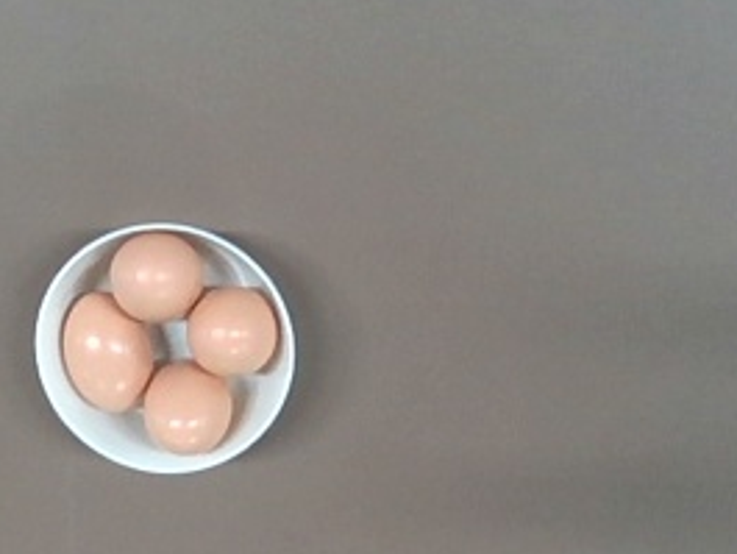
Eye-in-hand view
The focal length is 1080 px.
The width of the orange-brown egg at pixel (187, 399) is 40 millimeters.
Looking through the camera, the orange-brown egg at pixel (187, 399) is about 496 millimeters away.
